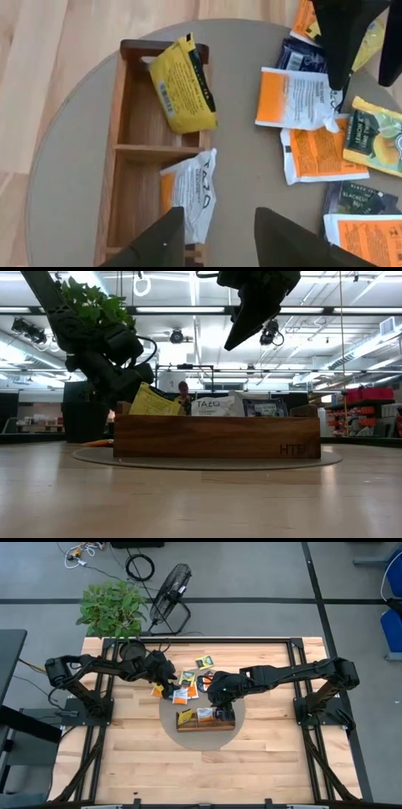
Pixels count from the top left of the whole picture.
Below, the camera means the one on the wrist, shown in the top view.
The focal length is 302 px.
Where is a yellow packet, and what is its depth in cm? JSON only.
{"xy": [185, 85], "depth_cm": 22.1}
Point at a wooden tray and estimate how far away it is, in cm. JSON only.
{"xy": [144, 147], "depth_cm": 22.8}
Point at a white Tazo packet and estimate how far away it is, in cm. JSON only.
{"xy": [197, 194], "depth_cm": 20.5}
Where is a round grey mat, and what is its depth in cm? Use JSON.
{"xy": [244, 167], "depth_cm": 27.9}
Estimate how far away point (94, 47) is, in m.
0.302
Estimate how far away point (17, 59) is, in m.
0.295
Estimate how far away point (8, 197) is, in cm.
26.5
